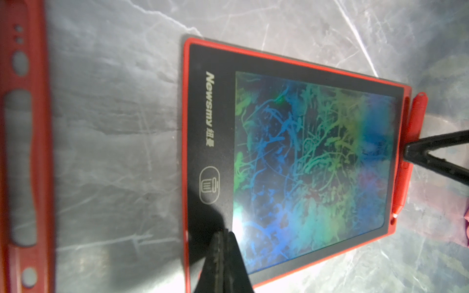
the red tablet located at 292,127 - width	5.7 in
